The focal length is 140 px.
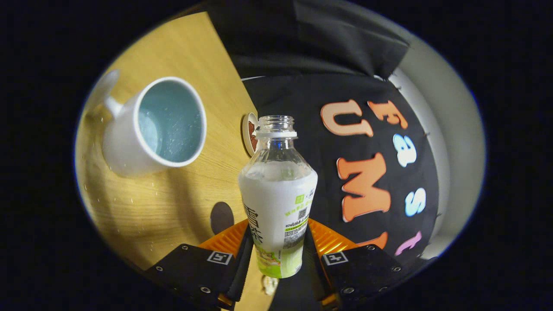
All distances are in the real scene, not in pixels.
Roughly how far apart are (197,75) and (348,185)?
0.721m

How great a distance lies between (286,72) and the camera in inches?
33.98

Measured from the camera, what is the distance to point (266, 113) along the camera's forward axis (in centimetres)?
78.6

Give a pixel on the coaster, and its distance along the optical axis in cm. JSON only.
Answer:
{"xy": [249, 134], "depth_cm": 44.9}

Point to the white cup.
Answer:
(153, 125)

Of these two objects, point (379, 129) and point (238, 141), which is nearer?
point (238, 141)

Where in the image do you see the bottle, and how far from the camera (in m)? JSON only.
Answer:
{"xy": [276, 207], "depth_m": 0.084}

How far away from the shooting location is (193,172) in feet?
0.659

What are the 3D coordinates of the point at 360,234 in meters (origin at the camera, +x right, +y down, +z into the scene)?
(0.396, 0.413, 0.522)

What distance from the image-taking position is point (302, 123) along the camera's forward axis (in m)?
0.737

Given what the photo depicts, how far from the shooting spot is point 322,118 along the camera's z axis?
2.429ft

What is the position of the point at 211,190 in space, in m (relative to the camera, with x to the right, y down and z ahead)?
(-0.131, 0.064, 0.244)

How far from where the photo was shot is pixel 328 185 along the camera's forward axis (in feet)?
1.999

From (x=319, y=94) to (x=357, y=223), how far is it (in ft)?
2.899

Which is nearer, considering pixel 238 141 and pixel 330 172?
pixel 238 141

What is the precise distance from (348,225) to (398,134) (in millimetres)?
738

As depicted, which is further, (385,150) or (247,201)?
(385,150)

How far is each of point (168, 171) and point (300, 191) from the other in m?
0.172

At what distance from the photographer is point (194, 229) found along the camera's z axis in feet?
0.529

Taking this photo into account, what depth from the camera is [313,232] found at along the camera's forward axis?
10.6 cm
